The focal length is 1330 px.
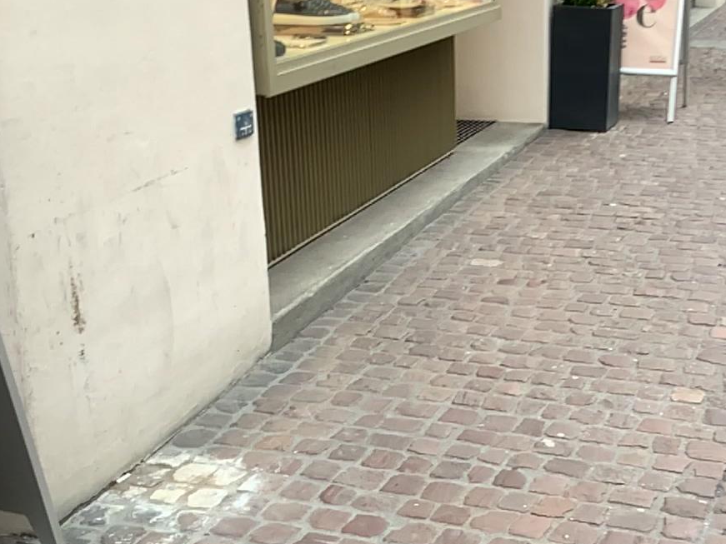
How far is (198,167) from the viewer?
12.1 feet

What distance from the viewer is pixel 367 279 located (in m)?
4.89

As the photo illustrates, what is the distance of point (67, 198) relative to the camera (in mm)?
3076

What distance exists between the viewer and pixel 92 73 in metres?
3.16

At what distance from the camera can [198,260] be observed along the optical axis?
3716 millimetres

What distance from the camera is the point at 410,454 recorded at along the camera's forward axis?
344cm

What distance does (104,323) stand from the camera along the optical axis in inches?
129

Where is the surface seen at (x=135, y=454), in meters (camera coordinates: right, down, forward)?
(-0.57, 0.47, 3.44)

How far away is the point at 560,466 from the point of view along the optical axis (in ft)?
11.0

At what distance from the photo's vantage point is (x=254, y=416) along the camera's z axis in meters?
3.72
